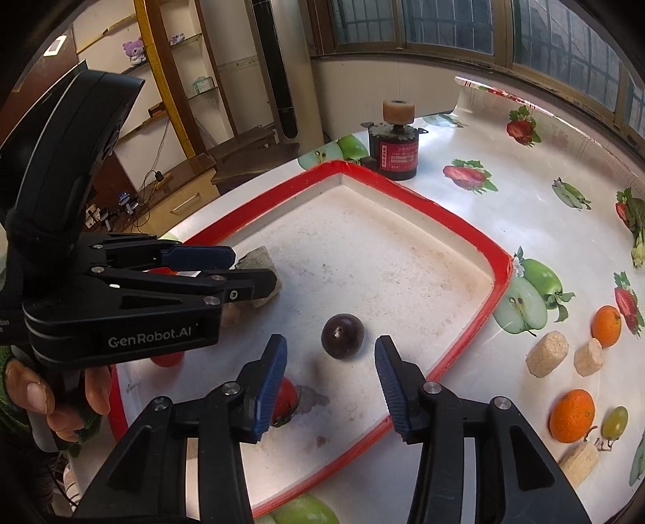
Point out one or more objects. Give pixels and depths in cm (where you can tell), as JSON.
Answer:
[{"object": "beige roller", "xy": [399, 112], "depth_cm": 20.2}, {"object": "dark purple round fruit", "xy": [343, 335], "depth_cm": 13.6}, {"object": "beige ridged chunk", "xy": [258, 258], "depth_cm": 16.5}, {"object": "green grape", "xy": [615, 419]}]

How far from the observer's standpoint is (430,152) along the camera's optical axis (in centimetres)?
30.1

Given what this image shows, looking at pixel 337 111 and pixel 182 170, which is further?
pixel 337 111

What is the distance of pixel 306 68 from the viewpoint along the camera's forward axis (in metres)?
1.293

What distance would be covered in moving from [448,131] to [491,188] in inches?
6.92

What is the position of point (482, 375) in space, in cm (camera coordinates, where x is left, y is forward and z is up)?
(-10.0, 12.9, -6.3)

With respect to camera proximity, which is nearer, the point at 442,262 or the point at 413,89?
the point at 442,262

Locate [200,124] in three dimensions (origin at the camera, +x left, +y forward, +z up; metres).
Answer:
(0.992, 1.460, 1.184)

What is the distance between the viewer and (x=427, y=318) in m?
0.158

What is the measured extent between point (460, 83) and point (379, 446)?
52.1cm

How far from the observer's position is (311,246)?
211 mm

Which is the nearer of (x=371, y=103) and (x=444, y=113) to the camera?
(x=444, y=113)

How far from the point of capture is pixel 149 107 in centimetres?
109.6

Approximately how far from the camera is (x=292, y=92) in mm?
1363

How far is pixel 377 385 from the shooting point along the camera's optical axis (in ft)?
0.451

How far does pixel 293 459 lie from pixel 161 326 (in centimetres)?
10.7

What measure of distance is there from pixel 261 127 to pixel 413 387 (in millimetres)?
1675

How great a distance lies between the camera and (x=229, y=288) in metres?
0.118
